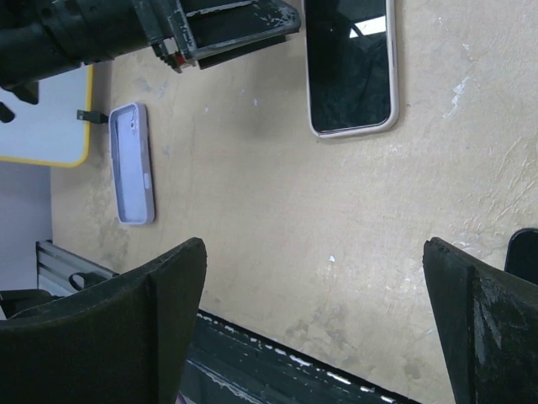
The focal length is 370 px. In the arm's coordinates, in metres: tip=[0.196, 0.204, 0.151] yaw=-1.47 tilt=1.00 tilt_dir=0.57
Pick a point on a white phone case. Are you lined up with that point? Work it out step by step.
White phone case: at (370, 130)
Where the gripper would land if lowered straight down: (429, 220)
Gap right in the image ≈ -0.041 m
Gap up in the image ≈ 0.066 m
Image right, in the arm's axes = (cos(yaw), sin(yaw)) = (cos(-1.47), sin(-1.47)) = (0.101, -0.995)
Image up, in the arm's axes = (-sin(yaw), cos(yaw)) = (0.995, 0.101)
Move = gap right · image right + gap up · image up = -0.041 · (0.101, -0.995) + 0.066 · (0.995, 0.101) = (0.062, 0.047) m
Goal = tip + move = (0.196, 0.204) + (0.062, 0.047) = (0.258, 0.251) m
Distance to move = √(0.062² + 0.047²) = 0.078 m
Lined up (within 0.02 m)? 0.078 ≥ 0.02, so no
